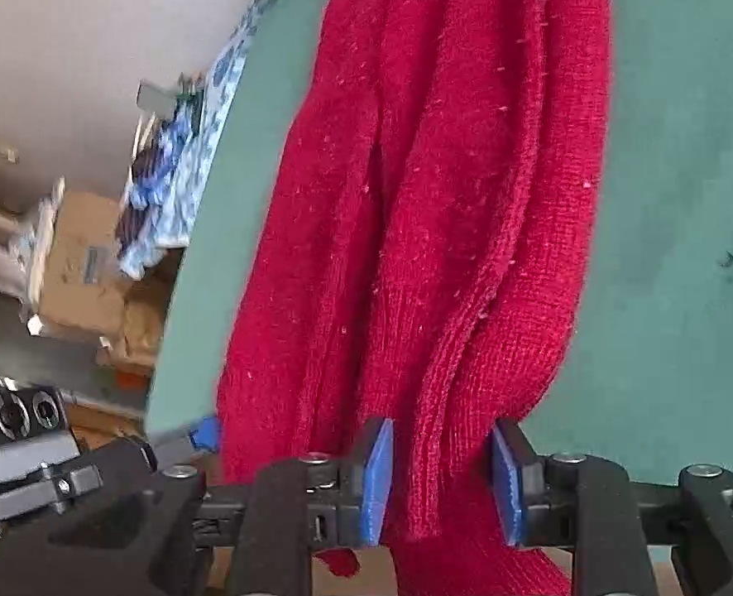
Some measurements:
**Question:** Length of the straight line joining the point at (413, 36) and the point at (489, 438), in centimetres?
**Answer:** Taking depth into account, the point at (413, 36) and the point at (489, 438) are 18.8 cm apart.

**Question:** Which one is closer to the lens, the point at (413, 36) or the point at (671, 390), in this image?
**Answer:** Between the point at (413, 36) and the point at (671, 390), the lens is nearest to the point at (671, 390).

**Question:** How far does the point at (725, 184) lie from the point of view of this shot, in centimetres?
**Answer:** Looking through the camera, the point at (725, 184) is about 12.7 cm away.

